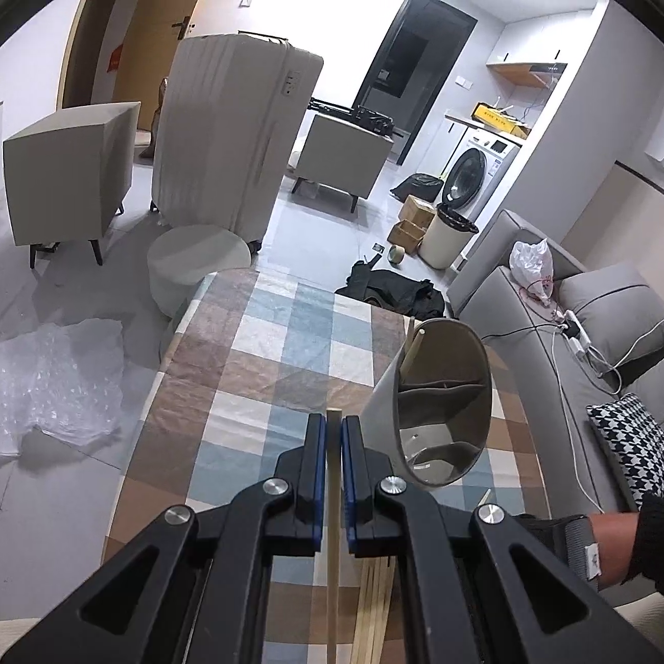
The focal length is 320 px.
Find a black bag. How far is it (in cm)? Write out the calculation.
Location: (384, 289)
Edge pixels: (351, 272), (444, 301)
Apparent span = √((444 - 351)² + (301 - 272)²) = 97 px
Real span ≈ 35.7 cm
Depth = focal length · real span / apparent span = 320 · 35.7 / 97 = 117.8 cm
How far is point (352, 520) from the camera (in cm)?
7.0
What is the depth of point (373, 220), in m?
1.69
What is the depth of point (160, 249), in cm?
67.5
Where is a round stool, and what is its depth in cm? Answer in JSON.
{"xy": [185, 254], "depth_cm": 69.2}
